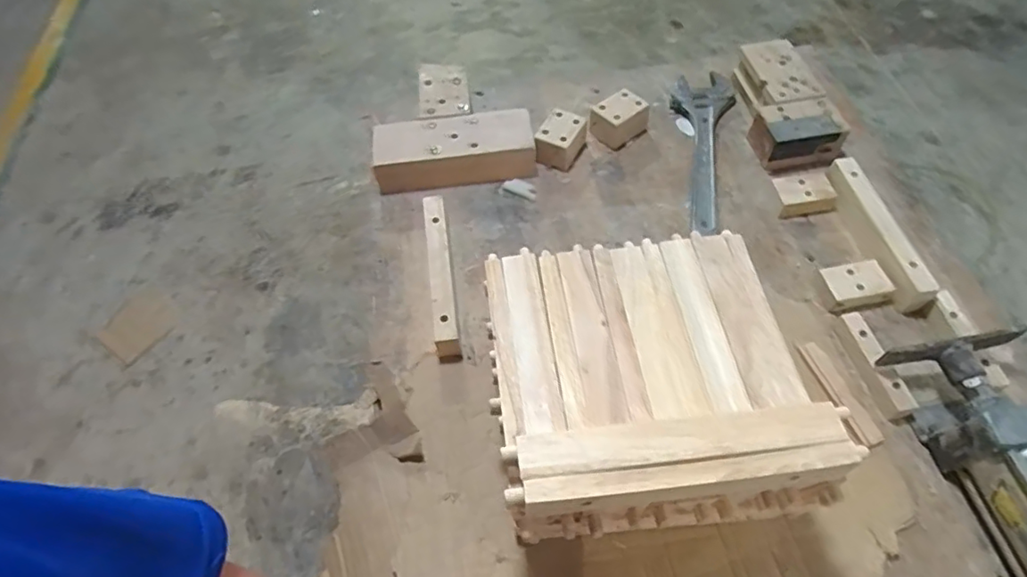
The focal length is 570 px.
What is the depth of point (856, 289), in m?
0.70
